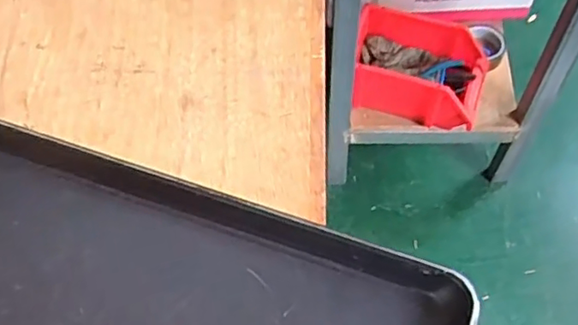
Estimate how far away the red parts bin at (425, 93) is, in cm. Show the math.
Endpoints: (356, 51), (484, 81)
Physical size ≈ 23.4 cm
Size in pixels = √((484 − 356)² + (81 − 51)²) = 131 px
Focal length ≈ 620 px
Depth = focal length × physical size / size in pixels = 620 × 23.4 / 131 = 110.7 cm
